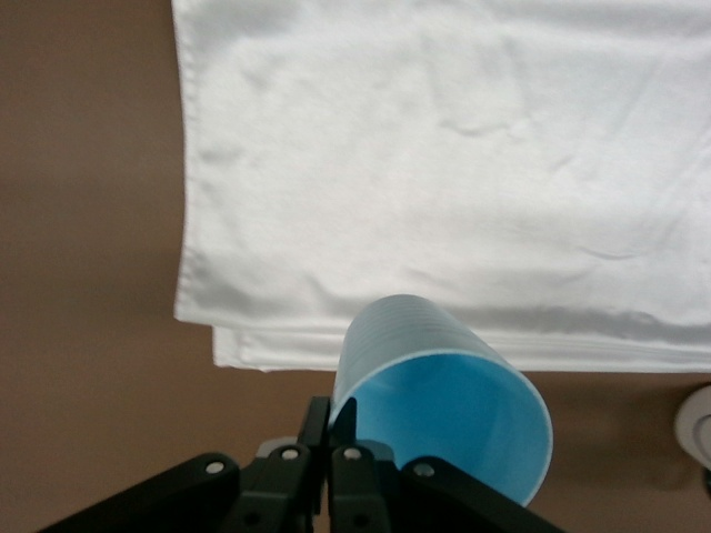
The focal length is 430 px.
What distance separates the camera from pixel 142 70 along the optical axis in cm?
37.2

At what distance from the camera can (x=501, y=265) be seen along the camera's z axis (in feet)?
1.35

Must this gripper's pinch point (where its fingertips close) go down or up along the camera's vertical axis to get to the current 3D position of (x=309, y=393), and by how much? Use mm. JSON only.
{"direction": "down", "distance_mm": 61}

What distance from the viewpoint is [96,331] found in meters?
0.41

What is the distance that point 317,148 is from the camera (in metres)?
0.39

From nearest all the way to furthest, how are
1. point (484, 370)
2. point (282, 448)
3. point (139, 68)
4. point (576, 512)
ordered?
point (282, 448), point (484, 370), point (139, 68), point (576, 512)

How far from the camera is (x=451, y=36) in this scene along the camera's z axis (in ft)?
1.22

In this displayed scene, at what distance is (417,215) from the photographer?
400 mm

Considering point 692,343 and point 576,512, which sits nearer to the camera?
point 692,343

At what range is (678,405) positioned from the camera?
0.45 m

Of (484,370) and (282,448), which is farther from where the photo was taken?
(484,370)

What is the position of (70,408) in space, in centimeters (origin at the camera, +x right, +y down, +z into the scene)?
(-28.9, 13.7, 42.7)

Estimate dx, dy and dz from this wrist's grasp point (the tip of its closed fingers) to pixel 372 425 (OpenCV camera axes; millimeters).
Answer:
(17, 11, 38)

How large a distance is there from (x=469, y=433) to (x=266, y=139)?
0.30 m

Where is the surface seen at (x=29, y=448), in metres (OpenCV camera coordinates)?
(-0.334, 0.179, 0.433)

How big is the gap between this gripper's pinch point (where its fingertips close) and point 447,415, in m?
0.06

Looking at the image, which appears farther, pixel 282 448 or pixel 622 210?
pixel 622 210

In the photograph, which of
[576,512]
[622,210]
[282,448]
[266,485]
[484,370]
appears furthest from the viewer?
[576,512]

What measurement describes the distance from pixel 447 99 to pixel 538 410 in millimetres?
312

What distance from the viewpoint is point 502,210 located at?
0.40 meters

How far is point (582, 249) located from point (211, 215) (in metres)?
0.35

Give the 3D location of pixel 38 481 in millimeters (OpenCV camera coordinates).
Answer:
(-330, 216, 440)

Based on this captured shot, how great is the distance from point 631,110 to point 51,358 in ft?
1.96

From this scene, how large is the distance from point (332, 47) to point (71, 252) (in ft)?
1.00

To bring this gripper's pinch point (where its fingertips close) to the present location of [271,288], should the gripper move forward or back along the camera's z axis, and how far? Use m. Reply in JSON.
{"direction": "forward", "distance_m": 0.239}

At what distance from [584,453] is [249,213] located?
1.403 ft

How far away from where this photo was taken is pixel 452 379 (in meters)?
0.21
